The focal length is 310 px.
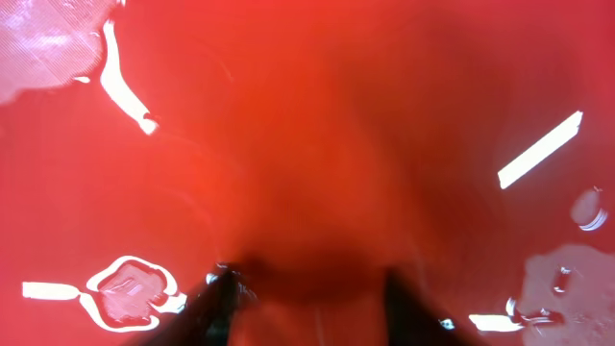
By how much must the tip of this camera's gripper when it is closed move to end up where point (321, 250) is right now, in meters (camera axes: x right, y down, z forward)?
(0.005, -0.010, 0.000)

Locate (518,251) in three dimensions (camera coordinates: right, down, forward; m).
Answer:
(0.070, 0.026, 0.103)

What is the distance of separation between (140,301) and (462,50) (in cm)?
12.2

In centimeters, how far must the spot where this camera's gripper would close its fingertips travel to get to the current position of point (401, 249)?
3.2

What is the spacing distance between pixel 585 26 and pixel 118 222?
14.8 centimetres

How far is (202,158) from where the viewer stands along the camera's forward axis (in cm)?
8.8

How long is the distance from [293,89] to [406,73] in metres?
0.032

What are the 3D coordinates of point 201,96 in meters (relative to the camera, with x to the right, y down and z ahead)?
(-0.029, -0.021, 0.085)

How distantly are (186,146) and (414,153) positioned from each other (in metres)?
0.065

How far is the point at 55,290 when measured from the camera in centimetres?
9.5

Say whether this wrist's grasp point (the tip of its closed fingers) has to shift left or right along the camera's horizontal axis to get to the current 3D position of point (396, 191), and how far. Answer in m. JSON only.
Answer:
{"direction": "right", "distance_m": 0.027}

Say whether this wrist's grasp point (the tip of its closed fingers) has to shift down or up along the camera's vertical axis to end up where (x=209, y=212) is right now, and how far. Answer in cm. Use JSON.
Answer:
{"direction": "up", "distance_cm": 2.2}

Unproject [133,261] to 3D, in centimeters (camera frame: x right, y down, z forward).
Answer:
(-5.3, 2.7, 9.4)

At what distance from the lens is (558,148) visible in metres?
0.097

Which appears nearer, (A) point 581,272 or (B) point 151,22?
(B) point 151,22

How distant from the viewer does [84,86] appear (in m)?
0.083

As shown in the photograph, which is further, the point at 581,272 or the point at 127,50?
the point at 581,272

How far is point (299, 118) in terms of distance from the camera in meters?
0.087

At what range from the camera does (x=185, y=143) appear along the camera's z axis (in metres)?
0.087

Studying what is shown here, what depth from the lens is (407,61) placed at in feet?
0.284

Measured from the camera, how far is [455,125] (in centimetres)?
9.1

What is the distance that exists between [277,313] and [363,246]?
35 millimetres

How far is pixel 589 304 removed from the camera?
11.0 cm

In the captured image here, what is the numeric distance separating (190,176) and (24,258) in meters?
0.057
